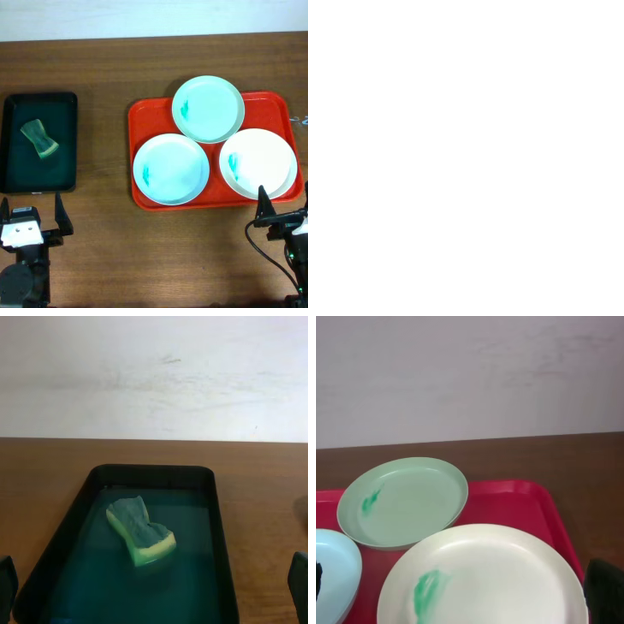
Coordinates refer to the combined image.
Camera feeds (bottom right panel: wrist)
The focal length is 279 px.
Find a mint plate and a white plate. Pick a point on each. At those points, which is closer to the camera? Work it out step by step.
Mint plate: at (403, 501), depth: about 42.6 cm
White plate: at (483, 578), depth: about 28.4 cm
Comparison: 28.4 < 42.6
Answer: white plate
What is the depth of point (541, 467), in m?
0.48
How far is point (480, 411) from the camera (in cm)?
57.3
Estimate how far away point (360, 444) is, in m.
0.64
